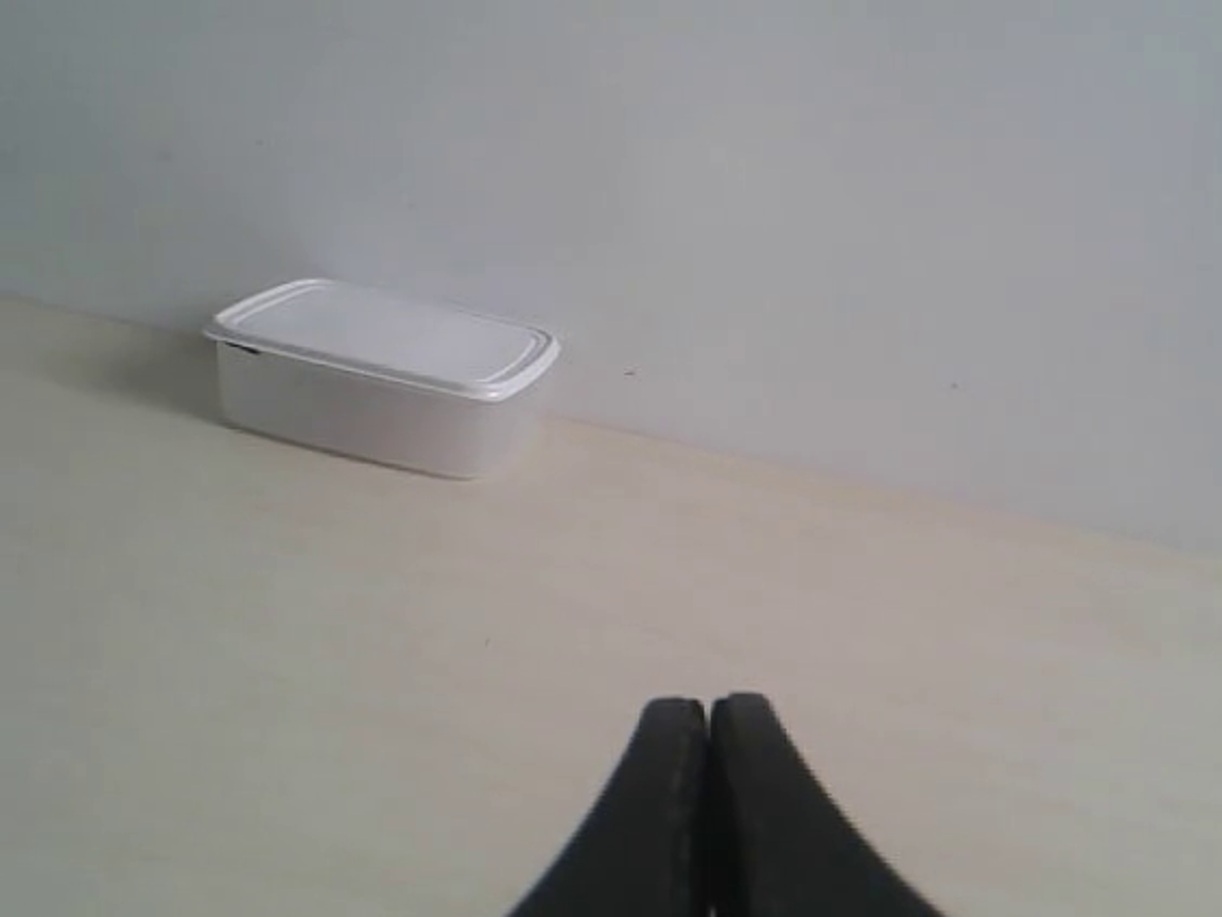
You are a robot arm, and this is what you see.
Prompt: In the real world, how long is the white container?
Response: 19.0 centimeters.

Prompt: What's the range from the camera to the white container?
Response: 61.1 centimeters.

